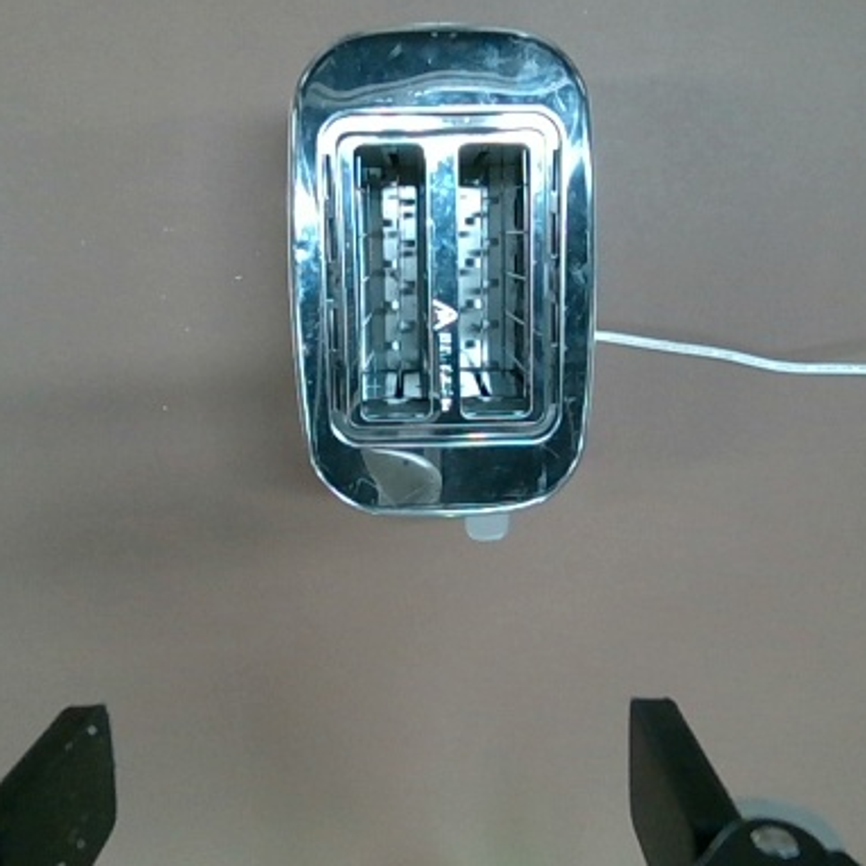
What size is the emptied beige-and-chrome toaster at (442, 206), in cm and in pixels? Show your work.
Physical span ~ 24.6 cm
Edge pixels: (442, 28), (442, 513)
Apparent span = 513 - 28 = 485 px
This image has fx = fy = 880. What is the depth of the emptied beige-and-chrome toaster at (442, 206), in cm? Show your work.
Depth = focal length * physical span / apparent span = 880 * 24.6 / 485 = 44.6 cm
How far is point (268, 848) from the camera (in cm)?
70.8
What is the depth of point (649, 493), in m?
0.656
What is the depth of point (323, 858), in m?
0.709
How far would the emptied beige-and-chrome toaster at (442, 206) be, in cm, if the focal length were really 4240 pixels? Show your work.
Depth = focal length * physical span / apparent span = 4240 * 24.6 / 485 = 215.1 cm
